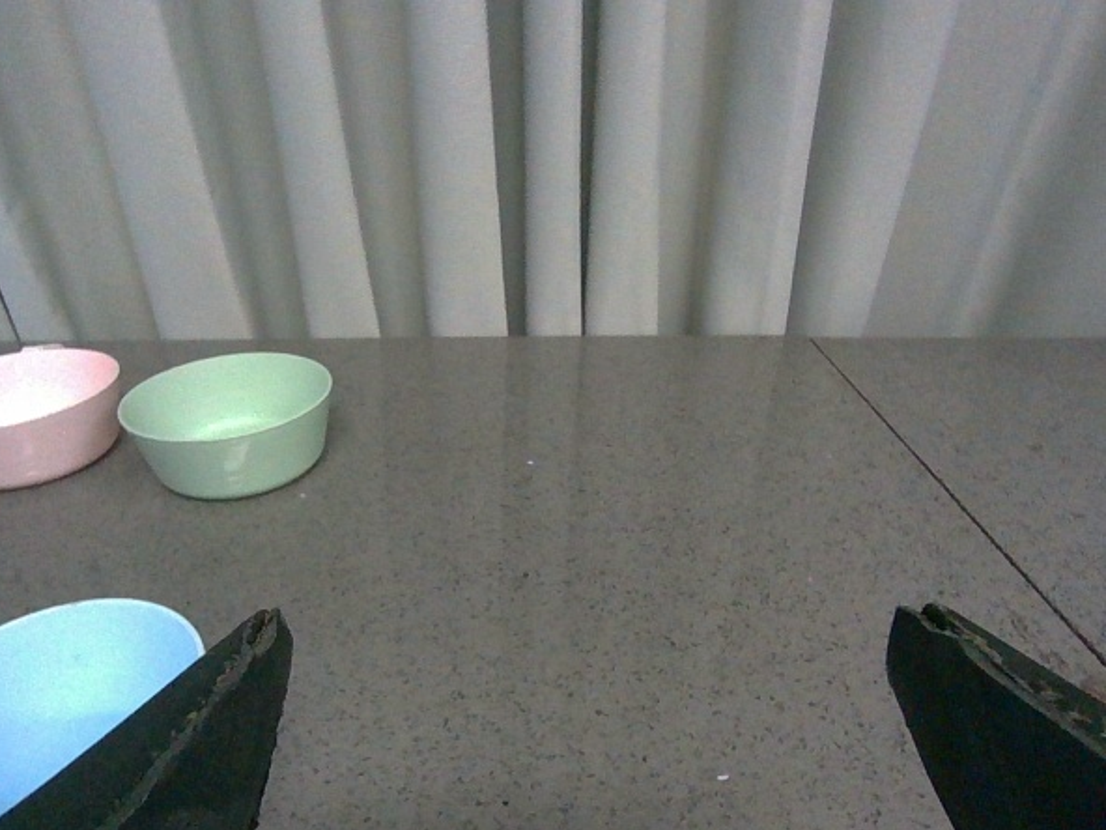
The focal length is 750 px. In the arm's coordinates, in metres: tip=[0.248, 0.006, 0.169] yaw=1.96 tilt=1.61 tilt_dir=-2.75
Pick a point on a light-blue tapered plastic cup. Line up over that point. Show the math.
Light-blue tapered plastic cup: pixel (8, 709)
Going straight down, the gripper lands: below the image
Offset right in the image ≈ -0.157 m
Offset up in the image ≈ 0.076 m
Image right, in the arm's axes = (cos(yaw), sin(yaw)) = (cos(1.96), sin(1.96)) = (-0.379, 0.925)
Image up, in the arm's axes = (-sin(yaw), cos(yaw)) = (-0.925, -0.379)
Move = offset right × image right + offset up × image up = -0.157 × (-0.379, 0.925) + 0.076 × (-0.925, -0.379) = (-0.011, -0.174) m
Goal = tip + move = (0.248, 0.006) + (-0.011, -0.174) = (0.237, -0.168) m
Distance to move = √((-0.011)² + (-0.174)²) = 0.174 m
Lined up already (within 0.02 m)? 0.174 ≥ 0.02, so no
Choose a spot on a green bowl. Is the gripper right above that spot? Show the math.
Green bowl: pixel (228, 443)
Going straight down, the gripper lands: below the image
Offset right in the image ≈ -0.156 m
Offset up in the image ≈ 0.258 m
Image right, in the arm's axes = (cos(yaw), sin(yaw)) = (cos(1.96), sin(1.96)) = (-0.379, 0.925)
Image up, in the arm's axes = (-sin(yaw), cos(yaw)) = (-0.925, -0.379)
Move = offset right × image right + offset up × image up = -0.156 × (-0.379, 0.925) + 0.258 × (-0.925, -0.379) = (-0.180, -0.242) m
Goal = tip + move = (0.248, 0.006) + (-0.180, -0.242) = (0.068, -0.236) m
Distance to move = √((-0.180)² + (-0.242)²) = 0.302 m
Lined up (within 0.02 m)? 0.302 ≥ 0.02, so no
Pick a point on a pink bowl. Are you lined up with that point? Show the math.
Pink bowl: pixel (12, 434)
Going straight down, the gripper lands: below the image
Offset right in the image ≈ -0.279 m
Offset up in the image ≈ 0.274 m
Image right, in the arm's axes = (cos(yaw), sin(yaw)) = (cos(1.96), sin(1.96)) = (-0.379, 0.925)
Image up, in the arm's axes = (-sin(yaw), cos(yaw)) = (-0.925, -0.379)
Move = offset right × image right + offset up × image up = -0.279 × (-0.379, 0.925) + 0.274 × (-0.925, -0.379) = (-0.148, -0.362) m
Goal = tip + move = (0.248, 0.006) + (-0.148, -0.362) = (0.100, -0.356) m
Distance to move = √((-0.148)² + (-0.362)²) = 0.391 m
Lined up (within 0.02 m)? 0.391 ≥ 0.02, so no
